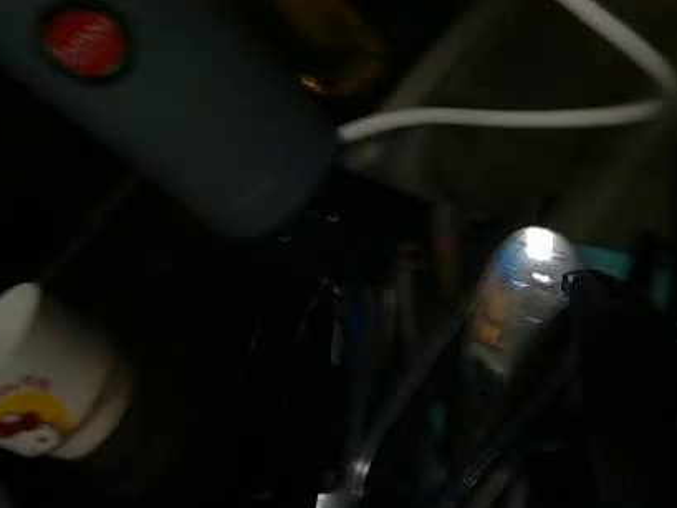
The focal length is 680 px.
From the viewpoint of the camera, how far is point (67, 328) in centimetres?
41.3

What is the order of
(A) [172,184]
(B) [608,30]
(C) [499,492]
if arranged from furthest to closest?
(A) [172,184] > (B) [608,30] > (C) [499,492]

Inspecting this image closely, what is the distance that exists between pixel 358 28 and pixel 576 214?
0.23 meters

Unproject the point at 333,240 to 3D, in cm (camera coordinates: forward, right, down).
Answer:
(41.0, -0.2, -0.9)

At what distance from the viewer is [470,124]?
47.3cm

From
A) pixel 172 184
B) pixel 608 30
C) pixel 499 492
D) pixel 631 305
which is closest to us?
pixel 631 305

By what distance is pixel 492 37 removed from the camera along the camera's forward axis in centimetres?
49.3

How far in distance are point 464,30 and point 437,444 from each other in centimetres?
35.5

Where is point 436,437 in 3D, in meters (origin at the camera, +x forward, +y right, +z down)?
(0.233, 0.033, 0.061)

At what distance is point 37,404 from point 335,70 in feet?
0.95

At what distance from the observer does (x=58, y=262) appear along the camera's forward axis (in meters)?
0.50

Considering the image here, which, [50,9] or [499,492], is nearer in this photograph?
[499,492]

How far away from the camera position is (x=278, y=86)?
0.42m

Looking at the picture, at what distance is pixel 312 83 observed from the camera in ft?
1.67

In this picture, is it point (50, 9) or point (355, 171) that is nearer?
point (50, 9)

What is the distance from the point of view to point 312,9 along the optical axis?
468 mm

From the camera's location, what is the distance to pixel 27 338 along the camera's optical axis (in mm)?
391

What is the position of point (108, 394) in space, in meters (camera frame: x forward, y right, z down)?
(0.426, -0.135, 0.082)

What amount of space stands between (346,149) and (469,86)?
4.09 inches

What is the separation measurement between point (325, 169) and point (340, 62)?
0.10 m

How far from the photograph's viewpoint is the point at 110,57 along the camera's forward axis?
35.7 cm

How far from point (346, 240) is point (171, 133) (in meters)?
0.12
